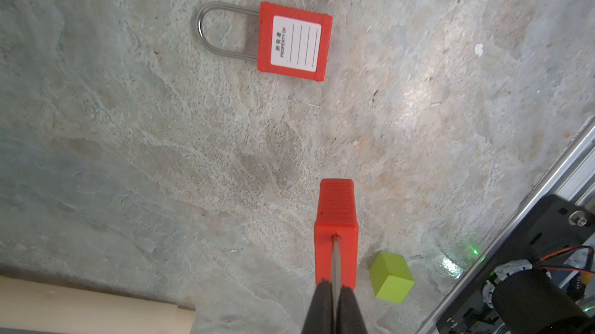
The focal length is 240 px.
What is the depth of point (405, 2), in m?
0.171
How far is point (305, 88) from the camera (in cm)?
18.9
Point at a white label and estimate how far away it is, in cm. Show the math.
Pixel: (295, 34)
Opposite edges: (272, 40), (319, 47)
Span in pixels = √((319 − 272)² + (47 − 40)²) = 48 px
Physical span ≈ 3.0 cm
Depth = focal length × physical span ÷ span in pixels = 240 × 3.0 ÷ 48 = 15.0 cm
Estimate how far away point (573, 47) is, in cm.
19.1
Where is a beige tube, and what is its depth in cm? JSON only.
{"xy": [42, 312], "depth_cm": 21.6}
